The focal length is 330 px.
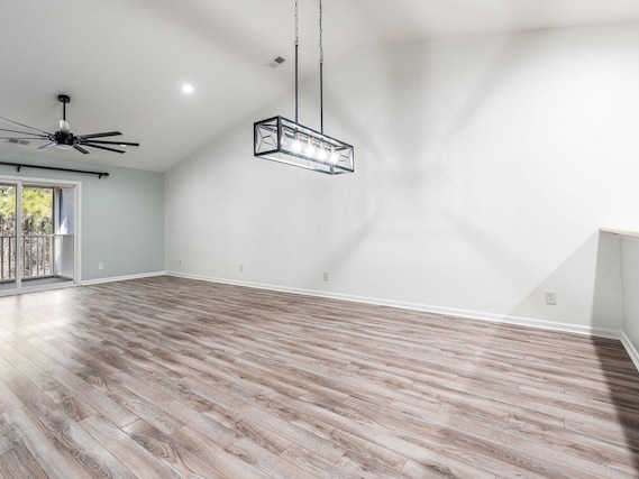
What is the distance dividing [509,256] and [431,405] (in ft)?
8.31

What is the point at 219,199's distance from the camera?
22.3 feet

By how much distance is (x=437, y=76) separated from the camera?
4361 millimetres

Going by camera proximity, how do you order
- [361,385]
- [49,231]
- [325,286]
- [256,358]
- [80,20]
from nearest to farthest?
[361,385]
[256,358]
[80,20]
[325,286]
[49,231]

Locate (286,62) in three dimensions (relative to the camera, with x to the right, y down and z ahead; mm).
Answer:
(-504, -2731, 5079)

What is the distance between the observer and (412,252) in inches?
180

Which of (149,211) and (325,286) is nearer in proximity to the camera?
(325,286)

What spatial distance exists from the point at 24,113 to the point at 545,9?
6.67 metres

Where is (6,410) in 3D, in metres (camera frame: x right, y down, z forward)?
(-1.98, 1.08, 2.05)

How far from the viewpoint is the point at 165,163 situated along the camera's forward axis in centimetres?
743

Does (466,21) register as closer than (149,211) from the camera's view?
Yes

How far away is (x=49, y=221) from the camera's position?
688 cm

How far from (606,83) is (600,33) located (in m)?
0.54

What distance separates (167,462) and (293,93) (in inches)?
218

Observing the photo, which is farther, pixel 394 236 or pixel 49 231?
pixel 49 231

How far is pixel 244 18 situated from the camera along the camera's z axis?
413cm

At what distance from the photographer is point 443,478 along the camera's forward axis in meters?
1.51

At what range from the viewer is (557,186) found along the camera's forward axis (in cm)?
370

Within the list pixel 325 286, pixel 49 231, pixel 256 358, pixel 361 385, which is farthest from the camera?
pixel 49 231

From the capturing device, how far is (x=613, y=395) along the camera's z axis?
226 centimetres

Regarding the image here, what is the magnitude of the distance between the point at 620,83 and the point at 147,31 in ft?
17.3

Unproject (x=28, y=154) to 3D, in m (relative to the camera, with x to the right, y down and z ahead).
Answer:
(-5.23, -1.53, 5.85)

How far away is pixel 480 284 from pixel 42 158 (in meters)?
7.68
